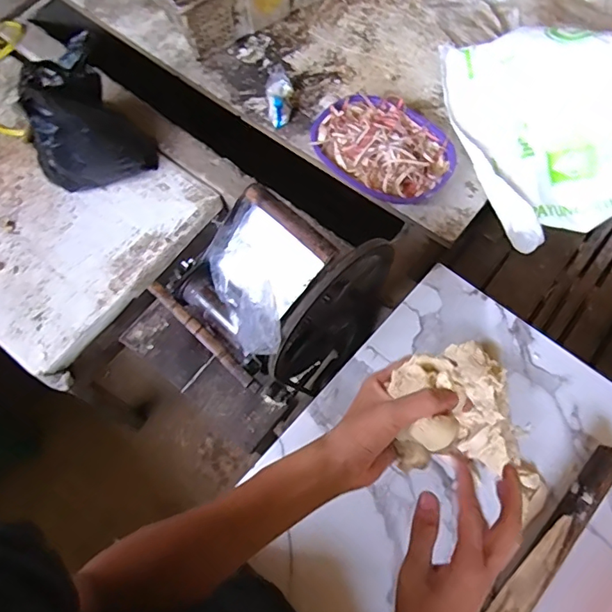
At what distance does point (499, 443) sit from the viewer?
2.095 feet

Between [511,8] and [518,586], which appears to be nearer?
[518,586]

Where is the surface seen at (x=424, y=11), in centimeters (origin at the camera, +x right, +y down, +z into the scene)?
(30.2, -74.9, 128.7)

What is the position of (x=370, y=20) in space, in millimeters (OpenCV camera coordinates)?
(165, -732, 1299)

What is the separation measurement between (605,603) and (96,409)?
1.383 meters

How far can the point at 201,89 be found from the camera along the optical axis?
127.2cm

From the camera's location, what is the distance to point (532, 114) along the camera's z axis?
1000 mm

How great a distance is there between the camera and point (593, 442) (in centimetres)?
65.3

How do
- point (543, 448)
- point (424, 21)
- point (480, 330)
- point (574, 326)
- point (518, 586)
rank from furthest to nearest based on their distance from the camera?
point (424, 21) → point (574, 326) → point (480, 330) → point (543, 448) → point (518, 586)

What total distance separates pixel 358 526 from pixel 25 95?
96.5 centimetres

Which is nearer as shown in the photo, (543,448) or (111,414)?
(543,448)

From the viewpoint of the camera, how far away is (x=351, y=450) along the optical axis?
0.419 meters

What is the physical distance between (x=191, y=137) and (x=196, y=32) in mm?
245

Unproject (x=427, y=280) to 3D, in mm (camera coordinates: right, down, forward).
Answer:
(185, -39, 770)

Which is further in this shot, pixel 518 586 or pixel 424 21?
pixel 424 21

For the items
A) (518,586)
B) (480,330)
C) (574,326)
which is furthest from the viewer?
(574,326)

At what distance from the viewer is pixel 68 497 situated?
1499 millimetres

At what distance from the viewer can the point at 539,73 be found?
3.202 feet

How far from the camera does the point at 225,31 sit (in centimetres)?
124.8

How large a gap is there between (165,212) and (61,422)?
2.699ft

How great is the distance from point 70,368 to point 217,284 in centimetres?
49.4

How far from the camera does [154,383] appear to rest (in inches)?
60.98

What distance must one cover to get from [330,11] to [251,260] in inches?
29.34
